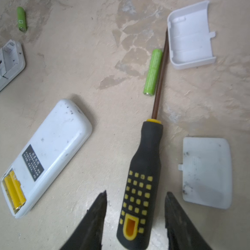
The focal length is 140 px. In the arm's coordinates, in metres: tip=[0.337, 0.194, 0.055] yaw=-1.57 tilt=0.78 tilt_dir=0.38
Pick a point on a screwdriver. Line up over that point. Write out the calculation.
Screwdriver: at (145, 160)
Spot straight below the gripper: (140, 196)
Gap right in the image ≈ 0.004 m
Gap up in the image ≈ 0.025 m
Image right, in the arm's axes = (cos(yaw), sin(yaw)) = (cos(-1.57), sin(-1.57)) = (0.001, -1.000)
Image up, in the arm's axes = (-sin(yaw), cos(yaw)) = (1.000, 0.001)
Move = gap right × image right + gap up × image up = 0.004 × (0.001, -1.000) + 0.025 × (1.000, 0.001) = (0.025, -0.004) m
New position = tip + move = (0.337, 0.194) + (0.025, -0.004) = (0.362, 0.190) m
Length of the move = √(0.025² + (-0.004)²) = 0.025 m
Lined up before the move (within 0.02 m)? 0.025 ≥ 0.02, so no
